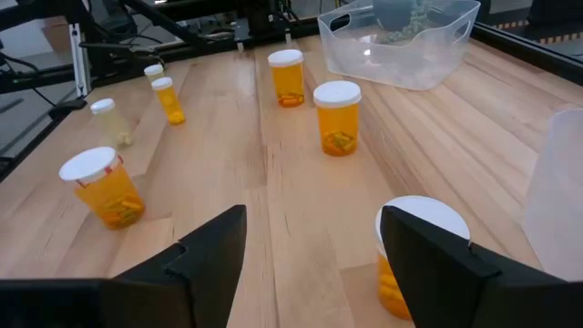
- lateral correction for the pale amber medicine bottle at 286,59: left
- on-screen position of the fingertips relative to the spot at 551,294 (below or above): above
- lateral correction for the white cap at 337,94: right
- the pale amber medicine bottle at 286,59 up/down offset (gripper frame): up by 5.2 cm
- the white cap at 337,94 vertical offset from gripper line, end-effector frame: up by 2.2 cm
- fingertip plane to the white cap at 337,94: 19.0 cm
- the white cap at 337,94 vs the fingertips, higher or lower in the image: higher
